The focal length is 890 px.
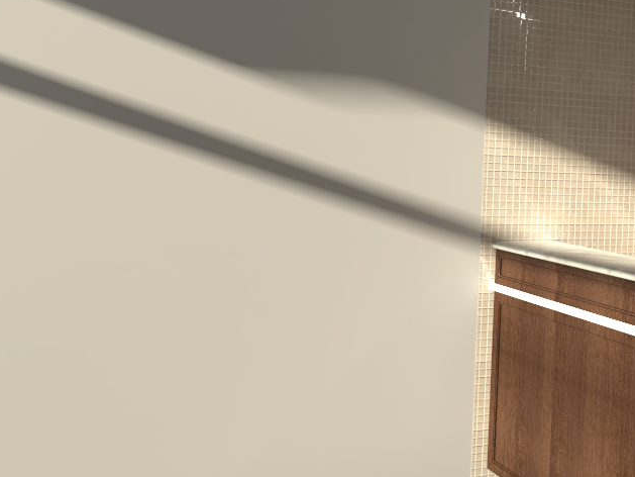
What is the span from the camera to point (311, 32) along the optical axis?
3.49 m

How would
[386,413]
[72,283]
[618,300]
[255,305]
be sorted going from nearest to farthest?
[618,300]
[72,283]
[255,305]
[386,413]

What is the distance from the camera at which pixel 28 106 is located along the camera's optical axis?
3195mm

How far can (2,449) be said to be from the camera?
10.8 ft

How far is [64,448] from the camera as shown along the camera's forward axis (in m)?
3.37

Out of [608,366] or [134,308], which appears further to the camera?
[134,308]

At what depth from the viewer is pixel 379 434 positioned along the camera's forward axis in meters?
3.78

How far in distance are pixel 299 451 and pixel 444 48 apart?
1.75m

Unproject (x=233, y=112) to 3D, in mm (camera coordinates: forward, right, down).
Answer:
(3428, -320, -483)

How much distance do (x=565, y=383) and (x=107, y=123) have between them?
197 centimetres

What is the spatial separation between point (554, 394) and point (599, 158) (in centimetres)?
116

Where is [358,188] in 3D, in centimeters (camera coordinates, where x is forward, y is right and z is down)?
(363, 17, -20)

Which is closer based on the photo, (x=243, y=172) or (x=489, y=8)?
(x=243, y=172)

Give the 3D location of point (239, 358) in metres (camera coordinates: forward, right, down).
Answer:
(3.55, -0.30, 0.46)

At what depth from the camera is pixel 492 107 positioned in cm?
378

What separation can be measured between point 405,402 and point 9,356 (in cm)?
156

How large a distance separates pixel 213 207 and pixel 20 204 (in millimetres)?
680

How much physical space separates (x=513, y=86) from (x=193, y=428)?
6.34 ft

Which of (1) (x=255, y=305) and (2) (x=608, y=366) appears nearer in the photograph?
(2) (x=608, y=366)

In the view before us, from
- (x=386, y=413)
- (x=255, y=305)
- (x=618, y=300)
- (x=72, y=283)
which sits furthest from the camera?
(x=386, y=413)

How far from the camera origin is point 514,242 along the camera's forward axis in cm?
385

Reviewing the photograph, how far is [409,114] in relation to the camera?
3666 mm

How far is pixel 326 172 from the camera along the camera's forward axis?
11.7ft
